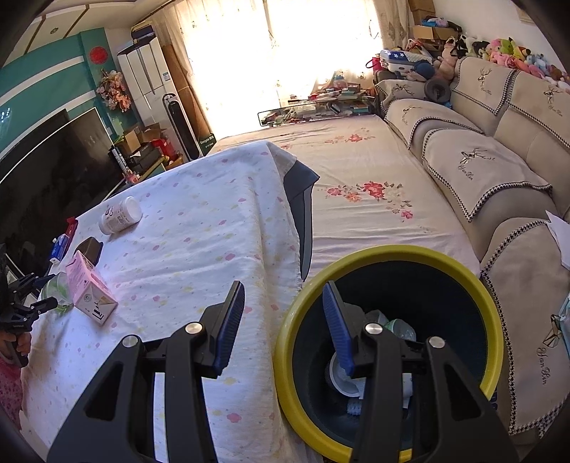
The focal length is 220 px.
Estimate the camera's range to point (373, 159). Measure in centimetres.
Around 127.1 centimetres
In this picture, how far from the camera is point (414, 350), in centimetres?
Around 6.6 centimetres
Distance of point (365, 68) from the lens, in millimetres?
Around 1855 millimetres
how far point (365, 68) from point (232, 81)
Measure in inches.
Around 62.8 inches
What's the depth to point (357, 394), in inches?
Around 10.2 inches
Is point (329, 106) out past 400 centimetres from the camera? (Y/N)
N
